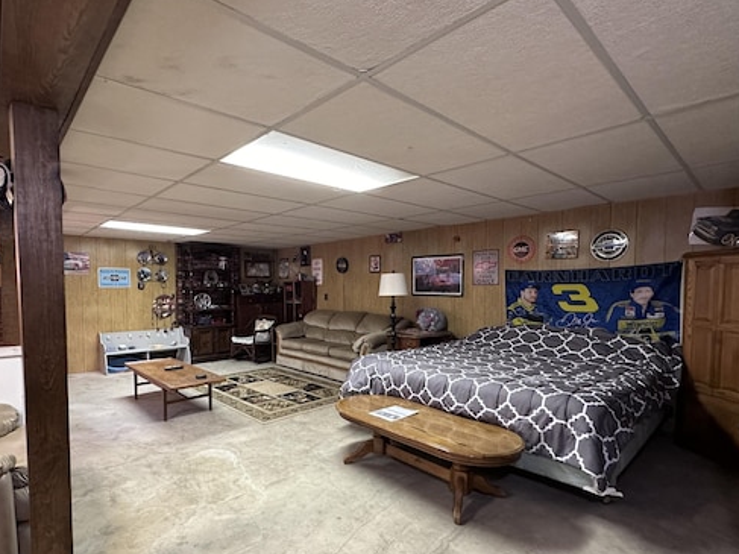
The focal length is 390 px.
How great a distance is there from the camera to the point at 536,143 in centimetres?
242

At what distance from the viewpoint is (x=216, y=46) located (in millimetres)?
1319

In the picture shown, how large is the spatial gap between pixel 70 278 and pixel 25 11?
6.30 m

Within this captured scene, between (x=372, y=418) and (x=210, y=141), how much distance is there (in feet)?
6.99

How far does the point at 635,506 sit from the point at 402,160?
2.69m

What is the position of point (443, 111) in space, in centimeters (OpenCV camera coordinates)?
(33, -76, 194)

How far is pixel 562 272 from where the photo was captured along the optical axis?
4.55 meters

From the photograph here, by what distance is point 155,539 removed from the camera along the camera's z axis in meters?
1.96

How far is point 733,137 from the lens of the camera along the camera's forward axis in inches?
96.1

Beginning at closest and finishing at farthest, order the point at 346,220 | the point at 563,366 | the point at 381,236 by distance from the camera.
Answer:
the point at 563,366 → the point at 346,220 → the point at 381,236

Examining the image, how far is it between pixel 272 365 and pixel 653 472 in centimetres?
529

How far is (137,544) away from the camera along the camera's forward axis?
191 cm

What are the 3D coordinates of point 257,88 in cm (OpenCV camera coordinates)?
(-47, -76, 162)

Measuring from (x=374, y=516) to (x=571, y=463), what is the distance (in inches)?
50.0

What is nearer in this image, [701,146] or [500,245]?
[701,146]

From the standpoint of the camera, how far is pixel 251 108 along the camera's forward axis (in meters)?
1.79

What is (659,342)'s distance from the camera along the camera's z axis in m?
3.82

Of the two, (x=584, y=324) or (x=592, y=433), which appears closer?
(x=592, y=433)

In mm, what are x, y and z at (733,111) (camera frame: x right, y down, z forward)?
(1677, -756, 2076)

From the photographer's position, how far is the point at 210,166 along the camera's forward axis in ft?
8.48

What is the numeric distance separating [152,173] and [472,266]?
12.8 ft

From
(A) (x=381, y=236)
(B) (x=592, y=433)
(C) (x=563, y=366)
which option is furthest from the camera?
(A) (x=381, y=236)

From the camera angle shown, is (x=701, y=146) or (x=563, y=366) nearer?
(x=701, y=146)
